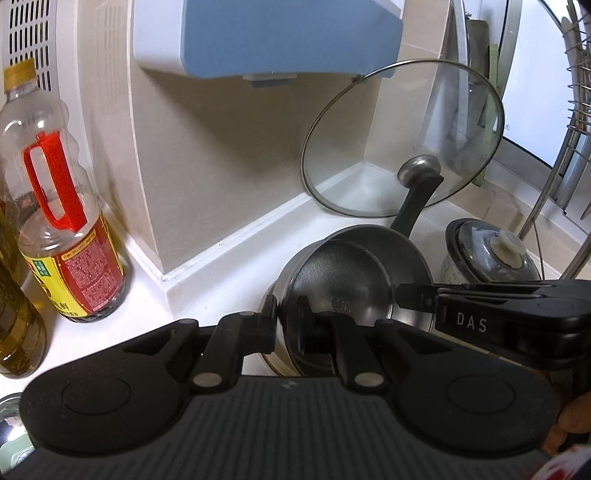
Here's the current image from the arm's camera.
- What distance separates the spot at 163,271 from the camera?
- 27 cm.
- I'm checking: the spot at 154,325 further than 13 cm from the camera?
- Yes.
- Under 70 cm from the camera, the spot at 249,281?
- Yes.
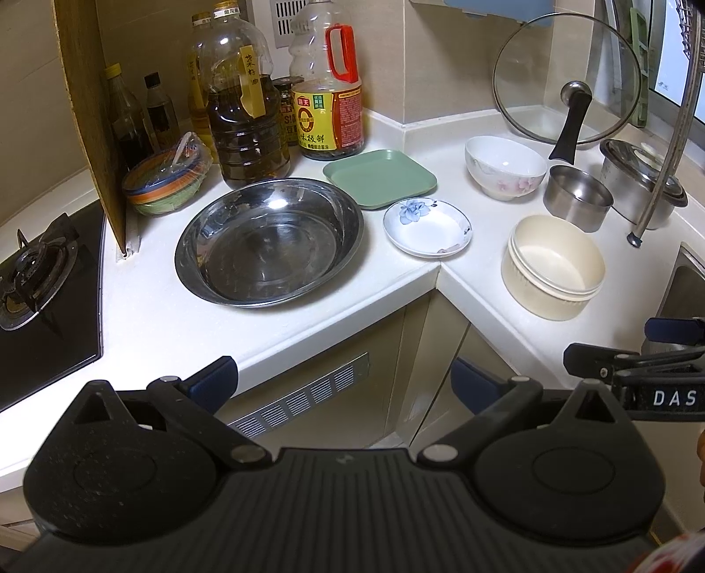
- What distance separates the spot at 525,347 from the camera?
- 27 cm.
- I'm checking: the spot at 305,188 further than 79 cm from the camera?
- No.
- Under 20 cm from the camera, the spot at 473,328?
- No.
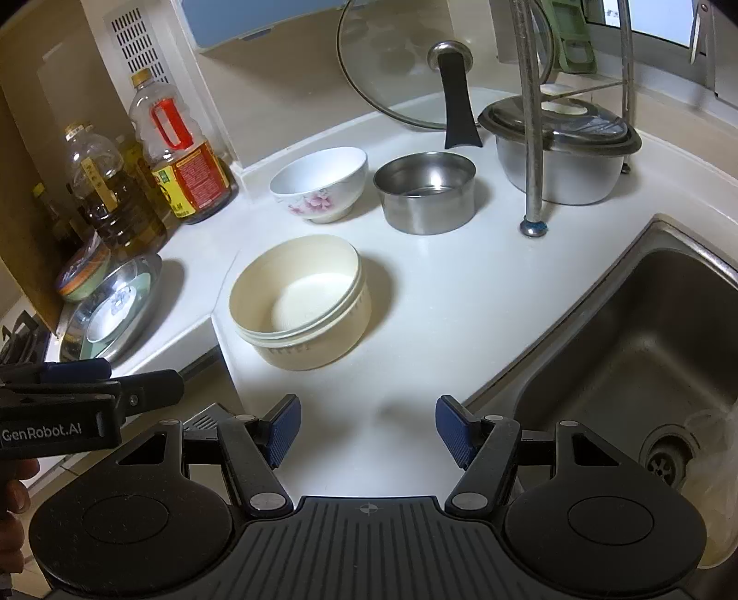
- What distance separates the spot at 349,515 from the camera?
- 5 cm.
- I'm checking: the spot at 360,42 further than 20 cm from the camera?
- Yes.
- Under 20 cm from the camera, the spot at 620,403?
- No.
